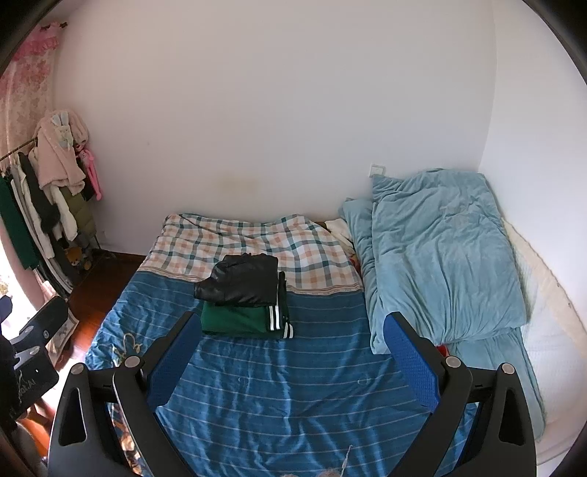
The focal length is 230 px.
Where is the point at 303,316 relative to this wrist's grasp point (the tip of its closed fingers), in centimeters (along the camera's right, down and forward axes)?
(4.3, 22.4, 68.0)

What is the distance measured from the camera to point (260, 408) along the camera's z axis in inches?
20.94

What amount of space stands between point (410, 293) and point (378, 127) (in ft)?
2.612

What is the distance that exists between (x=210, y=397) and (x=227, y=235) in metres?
0.818

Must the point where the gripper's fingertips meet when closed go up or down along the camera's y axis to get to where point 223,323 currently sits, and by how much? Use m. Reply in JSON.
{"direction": "down", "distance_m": 0.213}

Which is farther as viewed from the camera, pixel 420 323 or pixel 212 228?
pixel 212 228

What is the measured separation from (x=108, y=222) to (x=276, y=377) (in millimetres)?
1677

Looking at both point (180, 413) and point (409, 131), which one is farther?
point (409, 131)

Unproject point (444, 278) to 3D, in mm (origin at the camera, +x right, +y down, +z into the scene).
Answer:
(568, 122, 692)

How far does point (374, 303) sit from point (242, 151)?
94.3cm

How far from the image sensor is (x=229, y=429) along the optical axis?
0.460 metres

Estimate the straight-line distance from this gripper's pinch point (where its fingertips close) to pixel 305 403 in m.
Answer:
0.605

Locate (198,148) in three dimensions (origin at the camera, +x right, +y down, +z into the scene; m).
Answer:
(-0.497, -0.520, 1.063)

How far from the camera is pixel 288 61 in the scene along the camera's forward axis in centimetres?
78.0

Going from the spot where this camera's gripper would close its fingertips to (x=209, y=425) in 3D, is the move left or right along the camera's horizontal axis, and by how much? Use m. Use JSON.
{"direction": "left", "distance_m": 0.233}

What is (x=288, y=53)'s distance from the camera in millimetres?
752

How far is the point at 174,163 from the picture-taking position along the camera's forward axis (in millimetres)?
1108

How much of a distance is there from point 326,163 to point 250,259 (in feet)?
2.103

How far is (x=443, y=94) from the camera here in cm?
78.1

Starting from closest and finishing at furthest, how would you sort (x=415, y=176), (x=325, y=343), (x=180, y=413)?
1. (x=180, y=413)
2. (x=325, y=343)
3. (x=415, y=176)

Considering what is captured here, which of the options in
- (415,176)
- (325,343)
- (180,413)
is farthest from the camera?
(415,176)

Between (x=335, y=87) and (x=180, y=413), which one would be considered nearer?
(x=180, y=413)

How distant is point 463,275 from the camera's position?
26.26 inches

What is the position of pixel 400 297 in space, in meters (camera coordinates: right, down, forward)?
(0.379, 0.179, 0.705)

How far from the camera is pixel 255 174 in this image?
1.155 meters

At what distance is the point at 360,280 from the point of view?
36.94 inches

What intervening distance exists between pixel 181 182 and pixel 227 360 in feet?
3.340
